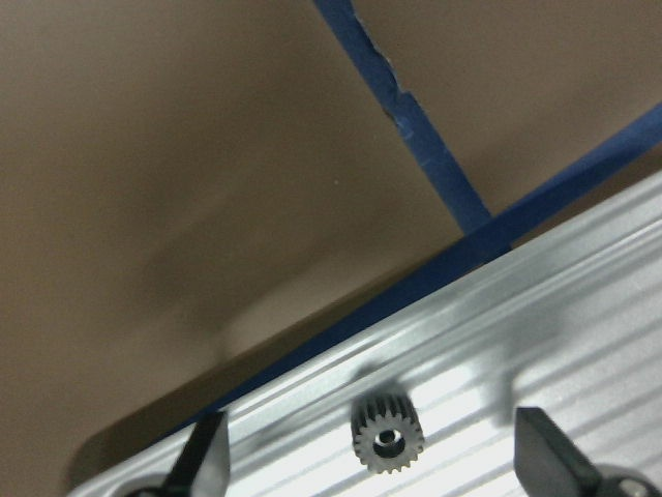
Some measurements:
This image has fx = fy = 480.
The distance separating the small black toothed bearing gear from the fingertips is 0.6 inches.
